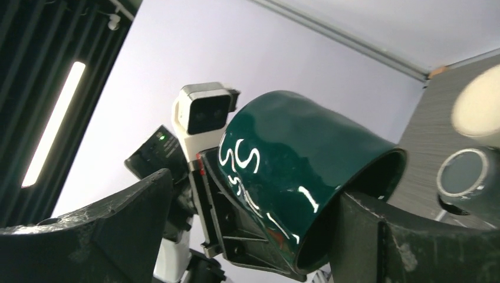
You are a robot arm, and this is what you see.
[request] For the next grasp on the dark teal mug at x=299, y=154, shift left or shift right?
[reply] Right.
